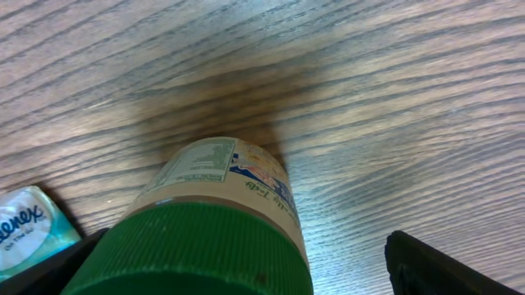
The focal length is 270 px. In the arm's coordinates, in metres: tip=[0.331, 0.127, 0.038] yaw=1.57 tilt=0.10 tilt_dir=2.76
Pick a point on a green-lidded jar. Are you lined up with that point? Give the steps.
Green-lidded jar: pixel (221, 245)
Going straight down, the gripper lands at: (257, 185)
Gap right in the picture ≈ -0.010 m
Gap up in the picture ≈ 0.022 m (as if seen from straight overhead; perspective puts the point's pixel below the landing spot)
Picture right, in the arm's axes = (cos(yaw), sin(yaw)) = (cos(1.57), sin(1.57)) = (0.001, 1.000)
Picture up, in the arm's axes = (-sin(yaw), cos(yaw)) = (-1.000, 0.001)
Move = gap right × picture right + gap up × picture up = -0.010 × (0.001, 1.000) + 0.022 × (-1.000, 0.001) = (-0.022, -0.010) m
Goal = tip + move = (0.331, 0.127) + (-0.022, -0.010) = (0.309, 0.117) m
Distance to move = √((-0.022)² + (-0.010)²) = 0.024 m
Lined up (within 0.02 m)? 0.024 ≥ 0.02, so no
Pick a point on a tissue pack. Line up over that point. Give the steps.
Tissue pack: pixel (24, 225)
Going straight down, the gripper lands at: (257, 185)
Gap right in the picture ≈ -0.104 m
Gap up in the picture ≈ -0.008 m
Picture right, in the arm's axes = (cos(yaw), sin(yaw)) = (cos(1.57), sin(1.57)) = (0.001, 1.000)
Picture up, in the arm's axes = (-sin(yaw), cos(yaw)) = (-1.000, 0.001)
Move = gap right × picture right + gap up × picture up = -0.104 × (0.001, 1.000) + (-0.008) × (-1.000, 0.001) = (0.008, -0.104) m
Goal = tip + move = (0.331, 0.127) + (0.008, -0.104) = (0.339, 0.023) m
Distance to move = √(0.008² + (-0.104)²) = 0.104 m
Lined up already (within 0.02 m)? 0.104 ≥ 0.02, so no
